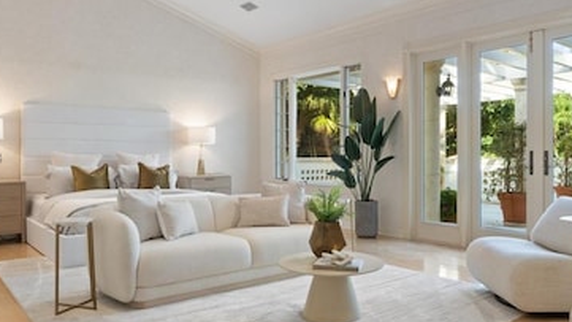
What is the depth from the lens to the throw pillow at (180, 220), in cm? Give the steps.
Edge pixels: (158, 219), (196, 219)
Real span parallel to the image plane ≈ 29.1 cm
Apparent span = 196 - 158 = 38 px
Focal length ≈ 510 px
Distance = focal length · real span / apparent span = 510 · 29.1 / 38 = 390.6 cm
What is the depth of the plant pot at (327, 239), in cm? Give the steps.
Edge pixels: (308, 241), (346, 241)
Real span parallel to the image plane ≈ 23.4 cm
Apparent span = 346 - 308 = 38 px
Distance = focal length · real span / apparent span = 510 · 23.4 / 38 = 314.1 cm
